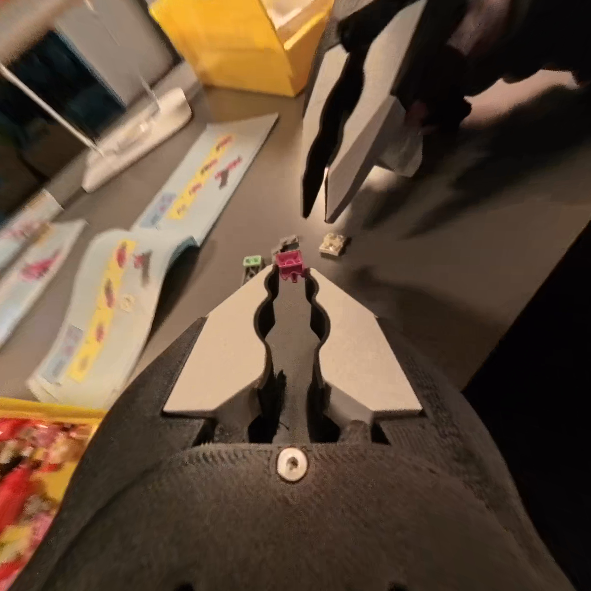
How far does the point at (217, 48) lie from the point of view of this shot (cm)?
33.6 cm
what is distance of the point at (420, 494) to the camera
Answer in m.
0.046 m
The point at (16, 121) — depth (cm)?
290.6 cm
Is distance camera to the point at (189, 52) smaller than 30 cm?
nope
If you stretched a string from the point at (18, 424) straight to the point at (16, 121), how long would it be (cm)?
459.9 cm
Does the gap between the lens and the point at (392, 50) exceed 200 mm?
nope
